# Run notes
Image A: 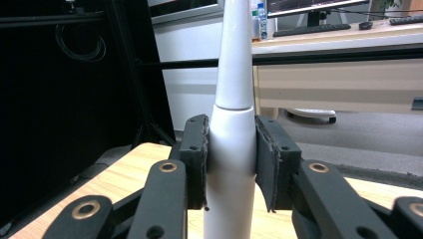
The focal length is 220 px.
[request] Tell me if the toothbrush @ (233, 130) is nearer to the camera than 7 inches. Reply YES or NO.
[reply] YES
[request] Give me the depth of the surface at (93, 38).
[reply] About 51.1 inches
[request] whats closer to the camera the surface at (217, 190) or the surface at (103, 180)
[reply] The surface at (217, 190)
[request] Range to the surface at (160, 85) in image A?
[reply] About 59.6 inches
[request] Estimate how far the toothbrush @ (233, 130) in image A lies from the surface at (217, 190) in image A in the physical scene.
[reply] About 1.2 inches
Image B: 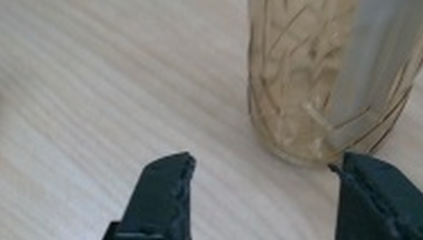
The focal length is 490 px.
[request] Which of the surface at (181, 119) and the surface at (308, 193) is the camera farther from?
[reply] The surface at (181, 119)
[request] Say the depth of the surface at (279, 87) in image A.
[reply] About 50.9 inches
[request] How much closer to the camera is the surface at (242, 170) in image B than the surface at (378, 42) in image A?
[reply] 29.4 inches
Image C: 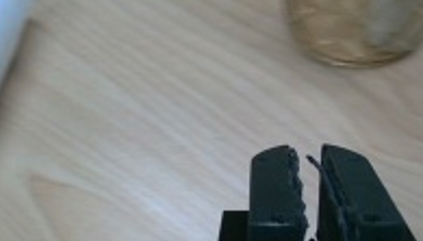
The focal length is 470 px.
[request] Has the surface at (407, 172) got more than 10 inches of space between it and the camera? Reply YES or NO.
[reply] NO
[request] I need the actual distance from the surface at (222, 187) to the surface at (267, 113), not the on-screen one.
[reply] About 1.5 inches
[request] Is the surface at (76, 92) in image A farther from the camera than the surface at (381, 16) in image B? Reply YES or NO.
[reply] YES
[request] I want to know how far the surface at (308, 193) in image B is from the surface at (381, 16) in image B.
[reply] About 3.4 inches
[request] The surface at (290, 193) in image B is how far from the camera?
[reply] About 8.4 inches
